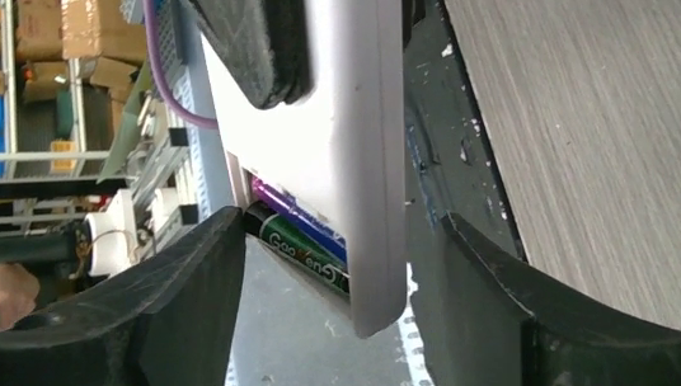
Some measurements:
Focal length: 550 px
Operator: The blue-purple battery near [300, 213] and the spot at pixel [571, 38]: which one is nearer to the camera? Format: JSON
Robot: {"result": "blue-purple battery near [300, 213]"}
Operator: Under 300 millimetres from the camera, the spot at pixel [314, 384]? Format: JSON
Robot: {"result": false}
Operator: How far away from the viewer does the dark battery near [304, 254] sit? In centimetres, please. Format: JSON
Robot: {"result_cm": 12.4}
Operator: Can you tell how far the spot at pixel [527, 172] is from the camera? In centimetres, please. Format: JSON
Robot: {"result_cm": 31.2}
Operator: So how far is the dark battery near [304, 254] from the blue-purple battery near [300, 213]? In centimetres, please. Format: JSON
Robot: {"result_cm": 1.1}
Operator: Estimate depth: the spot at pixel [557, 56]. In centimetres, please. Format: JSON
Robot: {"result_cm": 28.9}
